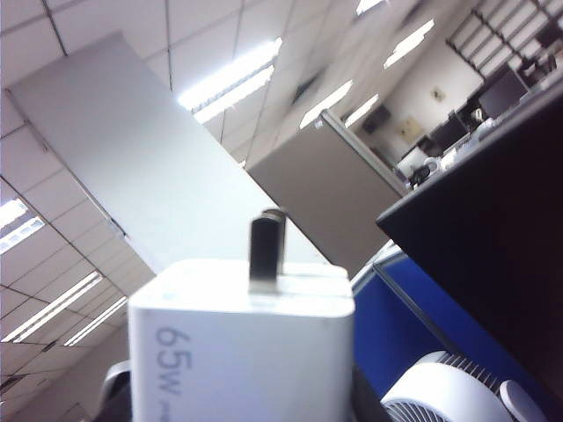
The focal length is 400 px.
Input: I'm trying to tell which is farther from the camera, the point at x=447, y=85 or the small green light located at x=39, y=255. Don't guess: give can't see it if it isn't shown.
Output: can't see it
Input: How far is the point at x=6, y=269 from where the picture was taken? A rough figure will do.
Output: Roughly 3.0 meters
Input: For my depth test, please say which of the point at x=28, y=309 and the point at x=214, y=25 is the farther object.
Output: The point at x=28, y=309
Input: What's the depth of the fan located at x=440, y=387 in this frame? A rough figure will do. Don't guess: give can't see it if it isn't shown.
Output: Roughly 0.6 meters
